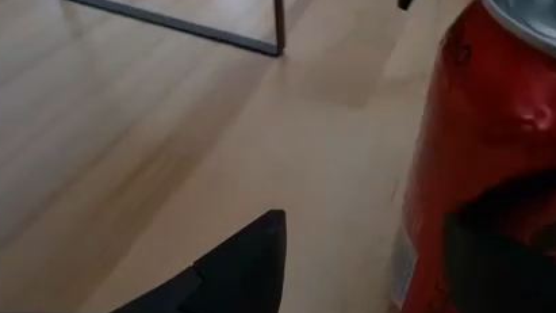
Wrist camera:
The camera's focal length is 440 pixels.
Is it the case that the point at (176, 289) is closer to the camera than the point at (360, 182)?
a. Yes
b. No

a

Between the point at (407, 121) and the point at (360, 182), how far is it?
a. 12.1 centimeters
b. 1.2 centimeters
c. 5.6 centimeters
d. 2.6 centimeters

c

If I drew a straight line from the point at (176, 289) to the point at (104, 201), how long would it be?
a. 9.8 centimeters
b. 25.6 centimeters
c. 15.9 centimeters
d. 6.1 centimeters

c

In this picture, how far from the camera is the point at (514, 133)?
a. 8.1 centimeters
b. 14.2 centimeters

a

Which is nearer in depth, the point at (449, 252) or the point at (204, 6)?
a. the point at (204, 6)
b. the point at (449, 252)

b

